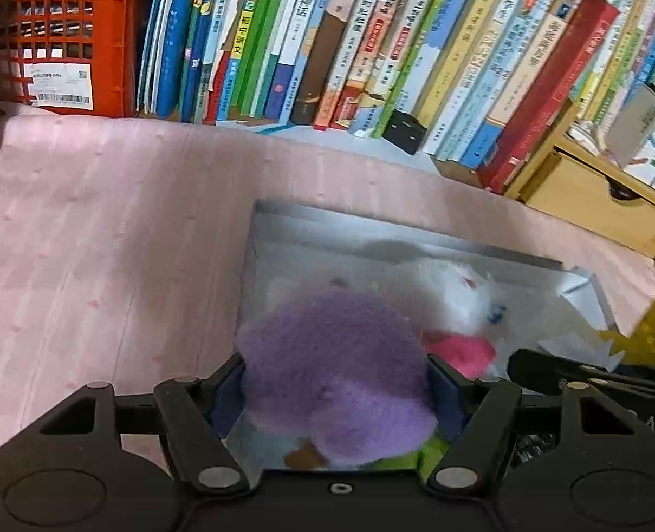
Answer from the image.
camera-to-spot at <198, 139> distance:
0.290 metres.
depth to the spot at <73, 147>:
0.249 metres.
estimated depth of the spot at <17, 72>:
0.229 metres.
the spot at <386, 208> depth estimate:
0.313 metres.
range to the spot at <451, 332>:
0.180 metres.
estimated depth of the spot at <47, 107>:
0.259 metres.
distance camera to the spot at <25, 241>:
0.199 metres.
